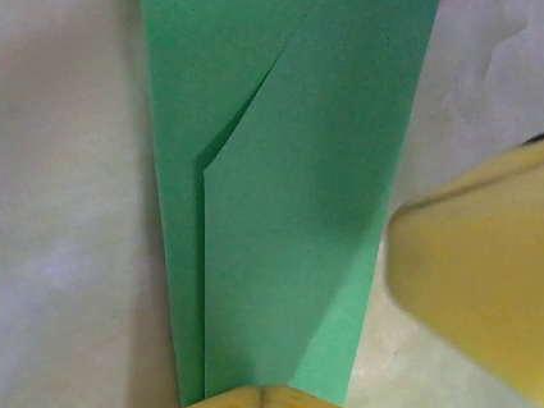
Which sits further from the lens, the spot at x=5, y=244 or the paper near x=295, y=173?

paper near x=295, y=173

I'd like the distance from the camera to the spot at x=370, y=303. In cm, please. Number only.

11.2

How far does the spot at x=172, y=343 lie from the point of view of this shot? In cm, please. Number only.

8.3

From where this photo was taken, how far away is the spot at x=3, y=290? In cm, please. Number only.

6.7

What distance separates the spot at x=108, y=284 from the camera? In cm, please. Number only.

7.5

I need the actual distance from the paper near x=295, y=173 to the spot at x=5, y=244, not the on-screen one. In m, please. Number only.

0.050

